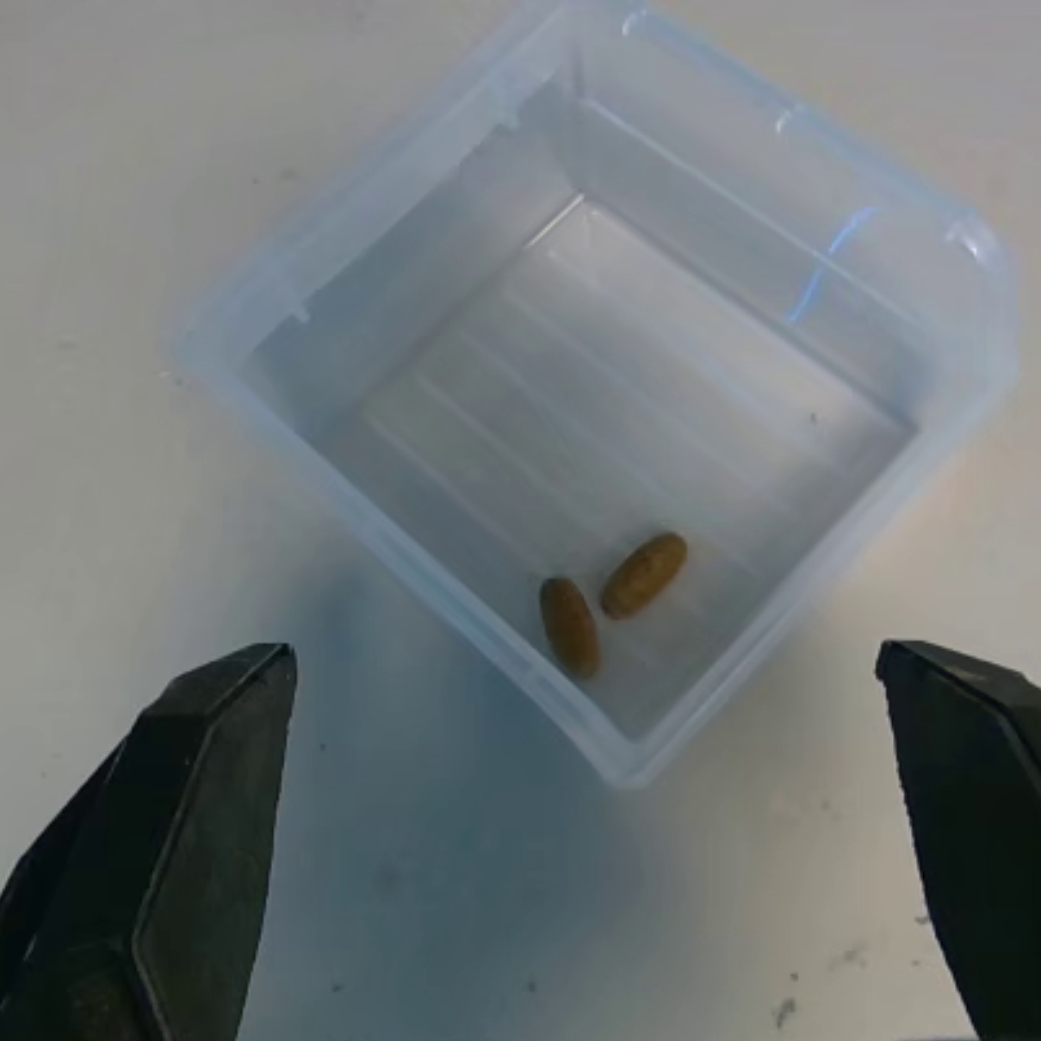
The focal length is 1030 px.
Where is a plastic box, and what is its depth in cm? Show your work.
Position in the image: (603, 386)
Opposite edges: (396, 575), (833, 124)
Apparent span = √((833 - 396)² + (575 - 124)²) = 628 px
Real span ≈ 11.7 cm
Distance from the camera = focal length × real span / apparent span = 1030 × 11.7 / 628 = 19.2 cm
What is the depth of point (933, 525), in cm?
17.8
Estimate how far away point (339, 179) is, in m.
0.220
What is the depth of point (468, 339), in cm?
20.3
